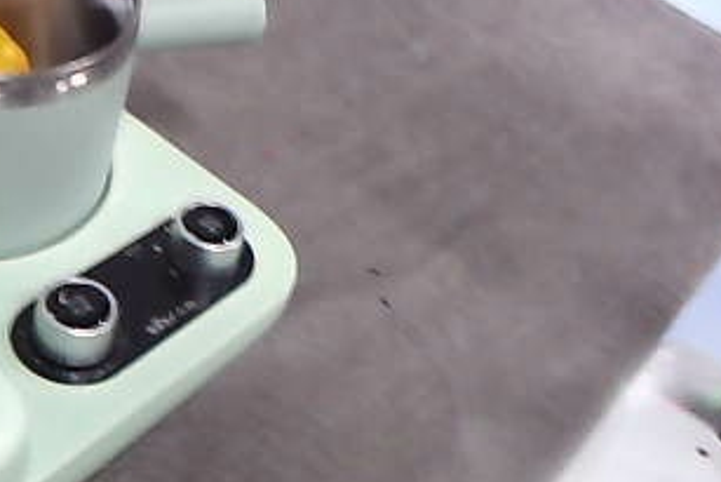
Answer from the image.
If you guide a person sharing the camera's view toward the knob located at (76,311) by clock directions, with 12 straight ahead, is it closer to 9 o'clock or 3 o'clock?
[A] 9 o'clock
[B] 3 o'clock
A
If the arm reached for the image centre instead of the knob, which way would it be off from the knob, left or right?
[A] right
[B] left
A
